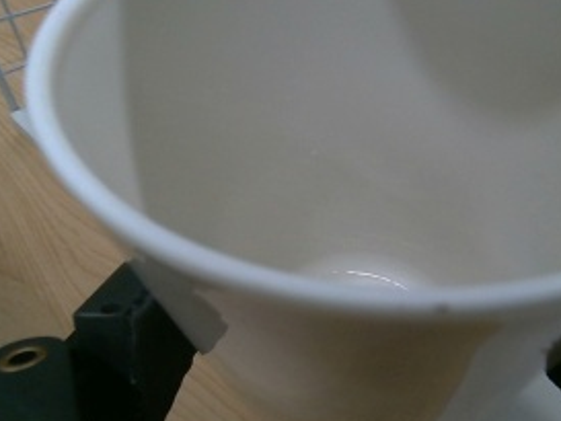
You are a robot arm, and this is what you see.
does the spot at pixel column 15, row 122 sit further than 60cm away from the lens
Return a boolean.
False
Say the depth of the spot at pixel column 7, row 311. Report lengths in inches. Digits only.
8
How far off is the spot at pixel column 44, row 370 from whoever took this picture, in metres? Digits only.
0.06
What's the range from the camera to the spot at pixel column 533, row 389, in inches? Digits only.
6
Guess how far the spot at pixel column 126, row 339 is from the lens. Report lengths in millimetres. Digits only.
68
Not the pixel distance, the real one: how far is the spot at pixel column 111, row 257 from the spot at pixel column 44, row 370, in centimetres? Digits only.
16
